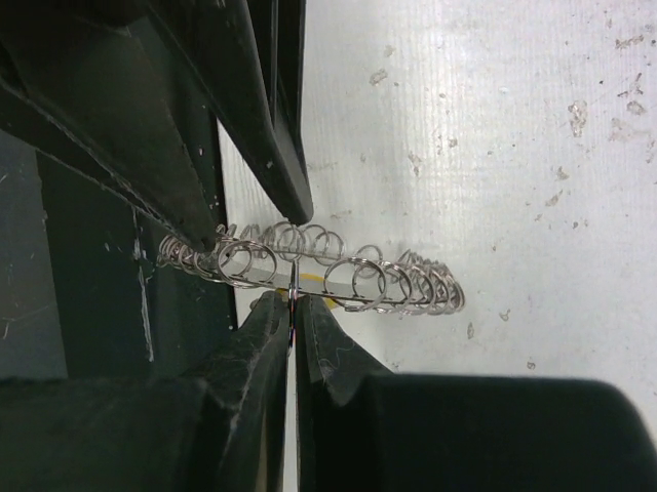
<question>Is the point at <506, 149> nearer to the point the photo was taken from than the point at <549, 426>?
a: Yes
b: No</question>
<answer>b</answer>
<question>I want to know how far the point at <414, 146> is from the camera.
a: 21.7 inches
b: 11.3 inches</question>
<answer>b</answer>
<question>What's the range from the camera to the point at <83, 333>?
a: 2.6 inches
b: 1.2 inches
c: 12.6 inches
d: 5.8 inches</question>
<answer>c</answer>
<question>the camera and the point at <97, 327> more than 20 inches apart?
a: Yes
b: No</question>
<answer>b</answer>
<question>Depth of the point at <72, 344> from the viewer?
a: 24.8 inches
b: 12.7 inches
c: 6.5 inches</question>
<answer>b</answer>
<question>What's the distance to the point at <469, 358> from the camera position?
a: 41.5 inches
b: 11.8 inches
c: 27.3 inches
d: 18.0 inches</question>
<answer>b</answer>
